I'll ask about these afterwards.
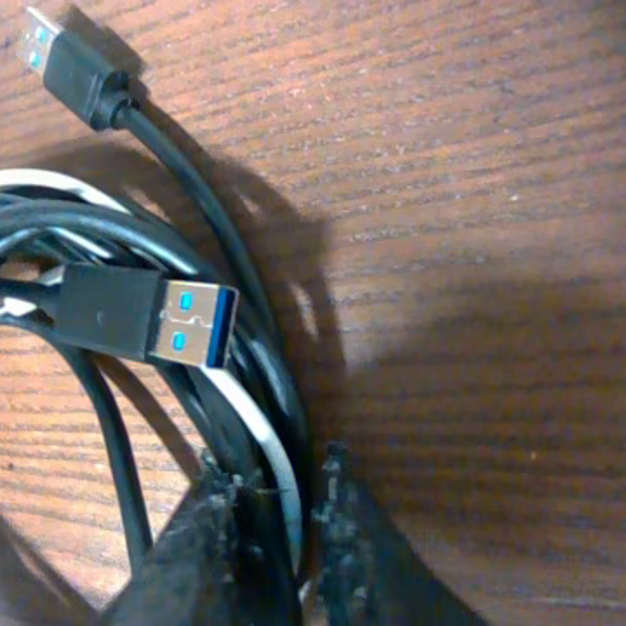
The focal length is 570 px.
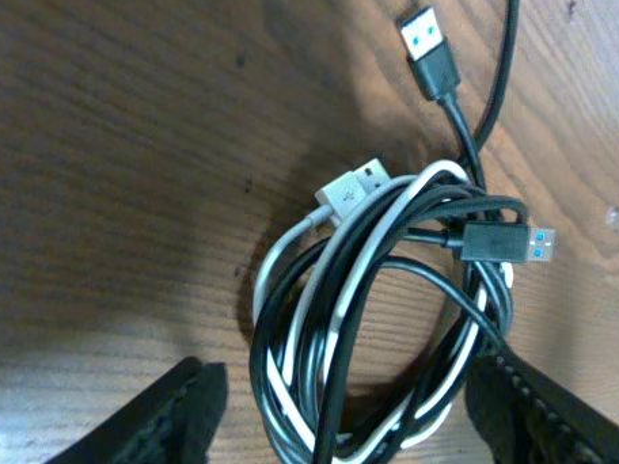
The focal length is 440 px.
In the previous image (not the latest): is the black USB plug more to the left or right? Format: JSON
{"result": "left"}
